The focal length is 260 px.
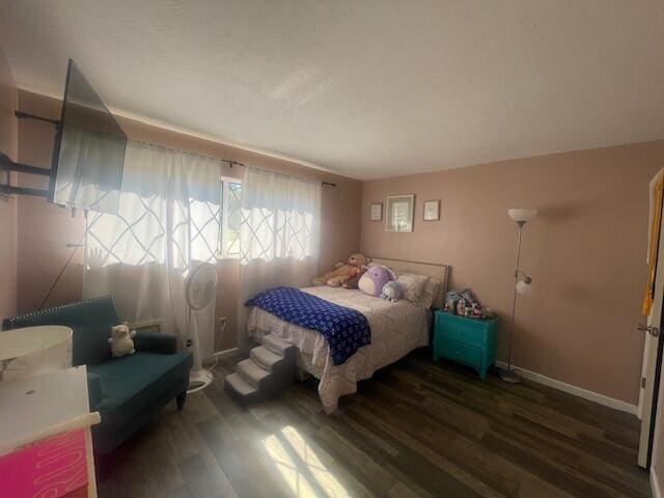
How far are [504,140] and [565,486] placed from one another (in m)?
2.54

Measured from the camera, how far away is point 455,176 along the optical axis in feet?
10.6

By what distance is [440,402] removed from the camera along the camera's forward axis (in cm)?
229

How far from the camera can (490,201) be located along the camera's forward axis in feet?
9.67

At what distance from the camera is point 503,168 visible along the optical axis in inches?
112

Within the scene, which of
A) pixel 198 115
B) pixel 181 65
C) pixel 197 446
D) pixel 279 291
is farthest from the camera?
pixel 279 291

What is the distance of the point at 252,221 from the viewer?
2953 mm

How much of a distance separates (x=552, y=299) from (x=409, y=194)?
2.02 m

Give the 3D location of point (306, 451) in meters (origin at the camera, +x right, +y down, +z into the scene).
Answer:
(-0.17, 1.37, 1.73)

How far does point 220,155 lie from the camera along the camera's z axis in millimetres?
2742

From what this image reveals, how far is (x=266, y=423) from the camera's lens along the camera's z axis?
197cm

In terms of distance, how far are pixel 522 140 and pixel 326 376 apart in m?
2.67

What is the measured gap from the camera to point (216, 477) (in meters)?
1.52

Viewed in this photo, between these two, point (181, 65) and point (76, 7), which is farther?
point (181, 65)

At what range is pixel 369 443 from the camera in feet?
5.93

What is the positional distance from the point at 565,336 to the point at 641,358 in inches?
18.9

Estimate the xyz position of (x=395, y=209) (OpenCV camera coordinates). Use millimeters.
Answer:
(949, -594, 3811)

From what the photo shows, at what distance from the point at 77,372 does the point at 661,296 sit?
318 cm

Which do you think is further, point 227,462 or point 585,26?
point 227,462

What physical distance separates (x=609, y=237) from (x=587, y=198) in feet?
1.27

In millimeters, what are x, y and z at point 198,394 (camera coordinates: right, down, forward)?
(-1182, 1292, 2271)

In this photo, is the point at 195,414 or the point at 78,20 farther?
the point at 195,414

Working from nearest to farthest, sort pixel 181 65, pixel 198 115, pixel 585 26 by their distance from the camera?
pixel 585 26, pixel 181 65, pixel 198 115
